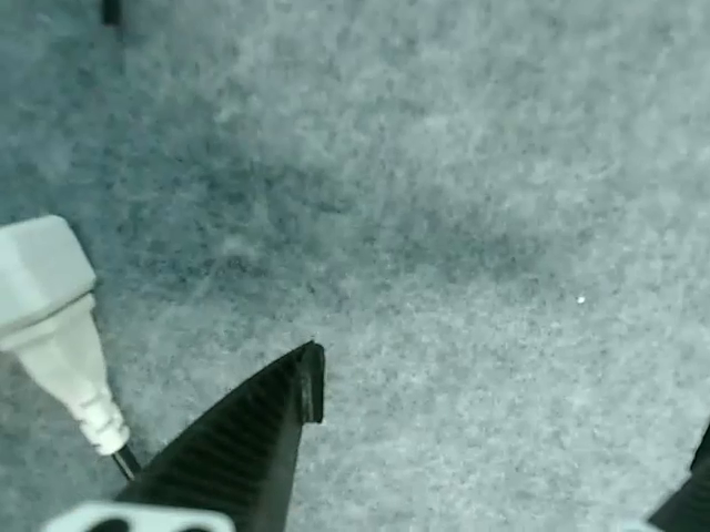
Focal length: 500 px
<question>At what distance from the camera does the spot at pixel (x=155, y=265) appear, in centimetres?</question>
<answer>Approx. 13.0 centimetres</answer>
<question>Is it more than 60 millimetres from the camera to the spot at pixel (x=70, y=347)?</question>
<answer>Yep</answer>
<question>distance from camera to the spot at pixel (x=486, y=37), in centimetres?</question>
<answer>Approx. 12.2 centimetres</answer>
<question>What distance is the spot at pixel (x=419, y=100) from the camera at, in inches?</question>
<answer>Approx. 4.9 inches</answer>
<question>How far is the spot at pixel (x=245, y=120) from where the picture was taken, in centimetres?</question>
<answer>Approx. 12.4 centimetres</answer>
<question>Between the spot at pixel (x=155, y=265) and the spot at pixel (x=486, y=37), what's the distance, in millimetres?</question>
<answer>Approx. 101 millimetres</answer>
